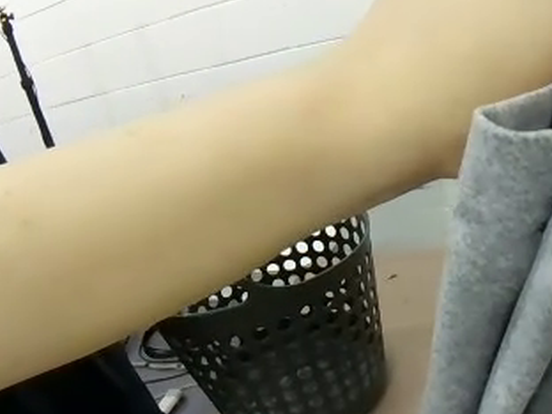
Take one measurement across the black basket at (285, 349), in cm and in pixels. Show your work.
True size ~ 19.3 cm
Edges: (211, 400), (378, 302)
Apparent size = sqrt((378 - 211)**2 + (400 - 302)**2) = 194 px
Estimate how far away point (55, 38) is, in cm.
223.7
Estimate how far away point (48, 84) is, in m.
2.352
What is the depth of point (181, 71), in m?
2.133
